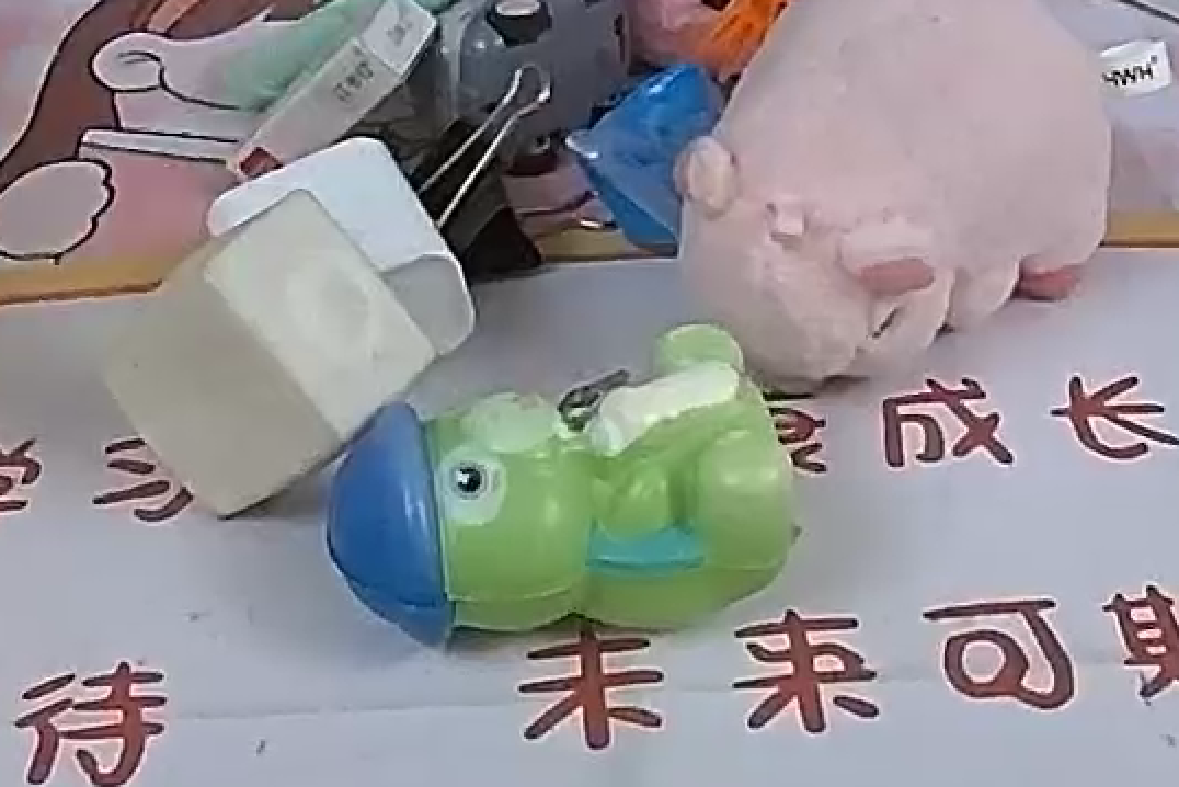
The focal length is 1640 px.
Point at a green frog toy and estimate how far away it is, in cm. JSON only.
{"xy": [636, 498], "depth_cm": 26.8}
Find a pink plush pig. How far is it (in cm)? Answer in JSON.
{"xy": [903, 172], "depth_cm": 30.2}
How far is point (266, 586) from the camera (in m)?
0.292
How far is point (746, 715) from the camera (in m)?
0.277
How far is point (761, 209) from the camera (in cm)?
30.0
